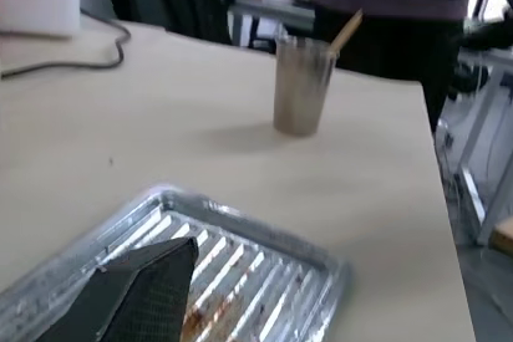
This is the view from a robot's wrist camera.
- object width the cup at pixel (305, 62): 5.1 cm
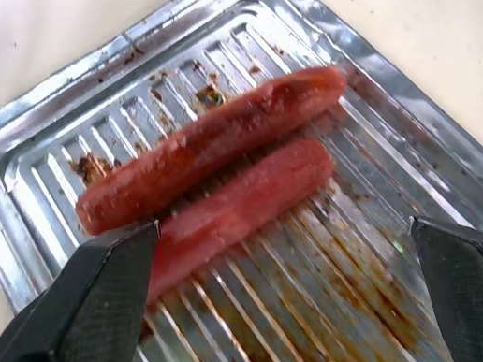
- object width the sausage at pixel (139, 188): 1.6 cm
